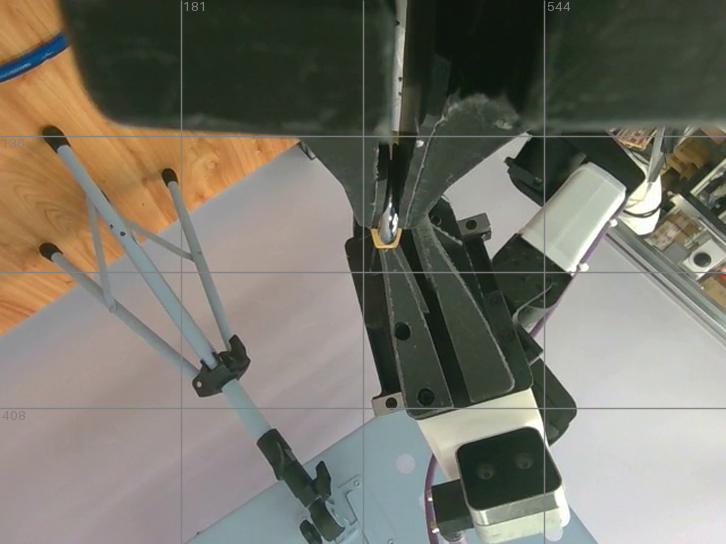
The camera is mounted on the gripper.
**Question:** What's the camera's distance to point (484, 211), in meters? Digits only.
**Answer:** 0.831

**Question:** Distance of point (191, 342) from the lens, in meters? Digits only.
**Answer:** 0.505

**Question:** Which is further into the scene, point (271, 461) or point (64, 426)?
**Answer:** point (64, 426)

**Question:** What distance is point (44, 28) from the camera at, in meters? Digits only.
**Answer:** 0.457

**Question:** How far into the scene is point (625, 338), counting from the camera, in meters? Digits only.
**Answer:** 0.739

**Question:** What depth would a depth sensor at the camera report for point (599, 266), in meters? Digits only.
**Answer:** 0.787

